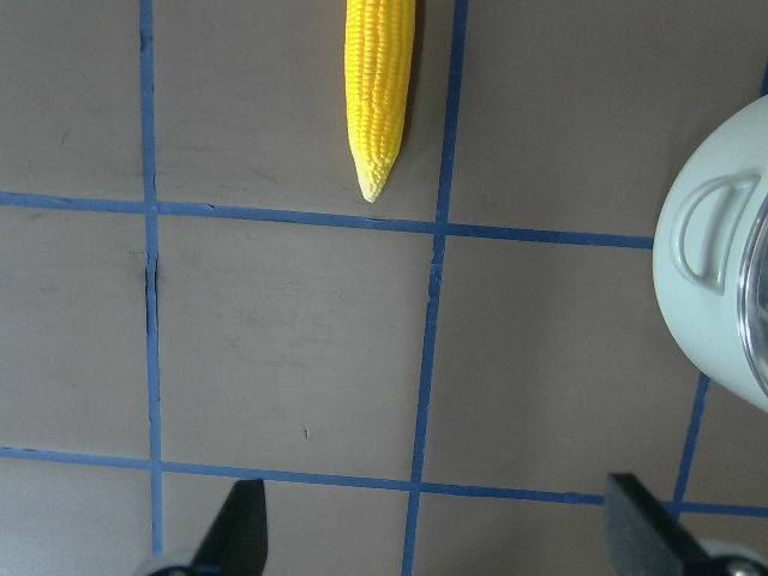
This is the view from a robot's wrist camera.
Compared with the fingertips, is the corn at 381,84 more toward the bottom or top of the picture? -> top
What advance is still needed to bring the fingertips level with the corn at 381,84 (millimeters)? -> 245 millimeters
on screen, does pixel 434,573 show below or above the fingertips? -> below
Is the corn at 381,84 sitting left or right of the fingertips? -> left
